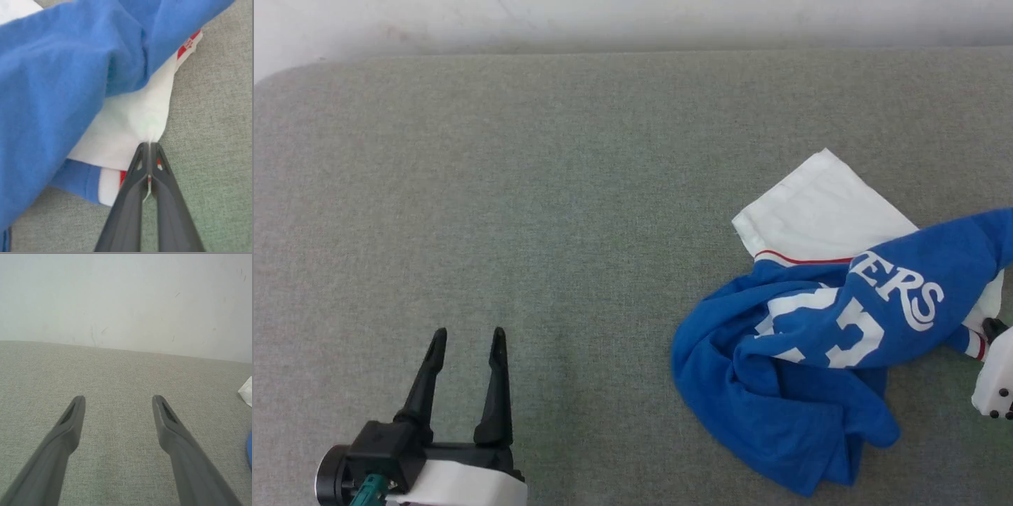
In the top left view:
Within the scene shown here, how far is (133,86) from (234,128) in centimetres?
7.0

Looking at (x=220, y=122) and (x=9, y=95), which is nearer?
(x=9, y=95)

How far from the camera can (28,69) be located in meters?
0.07

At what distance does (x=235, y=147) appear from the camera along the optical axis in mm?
101

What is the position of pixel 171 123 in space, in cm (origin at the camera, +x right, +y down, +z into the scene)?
(2.9, -0.2, 10.9)

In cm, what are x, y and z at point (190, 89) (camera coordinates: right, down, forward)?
(4.3, -2.4, 11.2)

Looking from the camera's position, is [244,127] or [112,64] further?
[244,127]

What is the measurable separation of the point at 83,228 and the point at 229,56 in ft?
0.49

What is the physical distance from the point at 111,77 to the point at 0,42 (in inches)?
2.08

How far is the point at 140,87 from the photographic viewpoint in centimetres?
9.7

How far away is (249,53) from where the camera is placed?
0.11 meters

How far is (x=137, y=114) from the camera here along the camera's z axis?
0.10 meters

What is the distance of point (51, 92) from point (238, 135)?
0.11m

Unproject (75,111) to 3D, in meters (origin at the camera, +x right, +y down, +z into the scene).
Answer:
(-0.020, -0.006, 0.073)

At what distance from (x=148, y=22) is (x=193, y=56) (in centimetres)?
4.4

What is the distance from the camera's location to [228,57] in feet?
0.37

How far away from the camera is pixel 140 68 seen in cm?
9.0

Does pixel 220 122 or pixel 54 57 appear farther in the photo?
pixel 220 122

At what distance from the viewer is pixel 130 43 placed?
8.6cm

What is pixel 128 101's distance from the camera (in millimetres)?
103
